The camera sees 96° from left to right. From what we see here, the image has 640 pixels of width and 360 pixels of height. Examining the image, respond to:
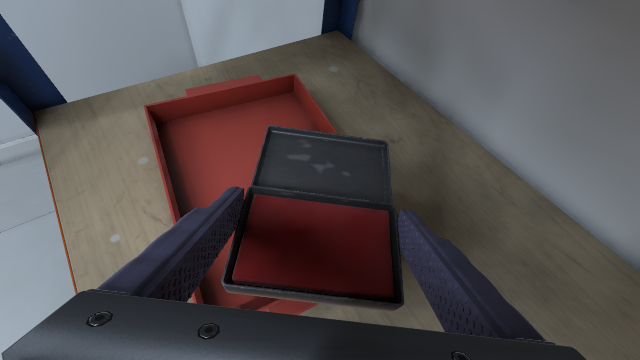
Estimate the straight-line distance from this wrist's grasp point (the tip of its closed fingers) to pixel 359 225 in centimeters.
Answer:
2.8

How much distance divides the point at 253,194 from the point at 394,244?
10.8 centimetres

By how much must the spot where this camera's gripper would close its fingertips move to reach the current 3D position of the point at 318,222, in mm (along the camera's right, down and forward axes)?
(-2, 5, -6)

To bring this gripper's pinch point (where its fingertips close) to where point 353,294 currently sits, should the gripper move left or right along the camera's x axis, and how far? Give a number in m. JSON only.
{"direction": "right", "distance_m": 0.020}

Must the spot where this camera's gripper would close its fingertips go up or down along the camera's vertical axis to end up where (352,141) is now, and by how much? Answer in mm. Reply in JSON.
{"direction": "up", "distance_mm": 59}

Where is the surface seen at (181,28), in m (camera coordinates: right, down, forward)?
(-0.667, -0.729, 1.393)

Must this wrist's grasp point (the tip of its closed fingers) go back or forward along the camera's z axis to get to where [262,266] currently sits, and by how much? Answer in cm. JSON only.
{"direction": "back", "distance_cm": 2.8}

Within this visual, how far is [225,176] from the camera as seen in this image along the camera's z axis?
0.302m

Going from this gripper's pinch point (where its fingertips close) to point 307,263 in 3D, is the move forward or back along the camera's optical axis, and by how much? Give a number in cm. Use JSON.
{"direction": "back", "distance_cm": 2.4}

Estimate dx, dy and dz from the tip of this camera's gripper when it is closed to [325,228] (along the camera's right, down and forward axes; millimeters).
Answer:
(3, 9, -8)

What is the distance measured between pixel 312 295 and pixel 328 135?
0.466 ft

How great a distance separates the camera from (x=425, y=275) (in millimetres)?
150

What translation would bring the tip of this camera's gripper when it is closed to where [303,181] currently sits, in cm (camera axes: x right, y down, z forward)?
(-1.4, -2.3, 2.7)

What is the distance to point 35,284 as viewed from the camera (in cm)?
107.8

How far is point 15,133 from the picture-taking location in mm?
1305

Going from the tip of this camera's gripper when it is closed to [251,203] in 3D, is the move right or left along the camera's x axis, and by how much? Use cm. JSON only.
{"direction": "left", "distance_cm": 5.2}

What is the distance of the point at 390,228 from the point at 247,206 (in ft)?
0.347

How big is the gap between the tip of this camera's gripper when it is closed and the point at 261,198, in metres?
0.044

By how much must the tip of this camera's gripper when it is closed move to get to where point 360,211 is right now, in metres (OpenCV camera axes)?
(0.029, -0.001, 0.003)

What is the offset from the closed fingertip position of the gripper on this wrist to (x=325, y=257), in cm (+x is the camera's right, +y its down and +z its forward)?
(0.3, 2.6, -2.0)
